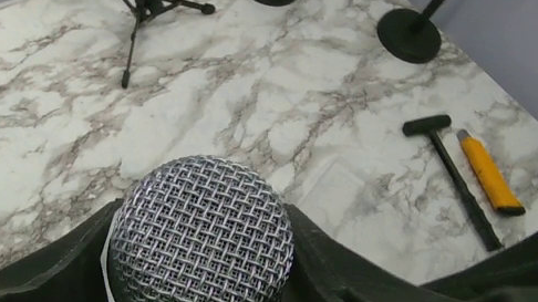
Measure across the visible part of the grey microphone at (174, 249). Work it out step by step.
True size: about 4.8 cm
Opposite edges: (110, 229), (284, 285)
Size in pixels = sqrt((284 - 110)^2 + (285 - 229)^2) = 183 px
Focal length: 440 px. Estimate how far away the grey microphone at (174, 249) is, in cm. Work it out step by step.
Distance = focal length * true size / size in pixels = 440 * 4.8 / 183 = 11.5 cm
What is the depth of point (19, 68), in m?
0.554
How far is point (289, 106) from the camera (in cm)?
61.0
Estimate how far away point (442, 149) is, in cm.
61.4
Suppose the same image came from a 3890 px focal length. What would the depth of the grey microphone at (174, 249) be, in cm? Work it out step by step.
Distance = focal length * true size / size in pixels = 3890 * 4.8 / 183 = 102.0 cm
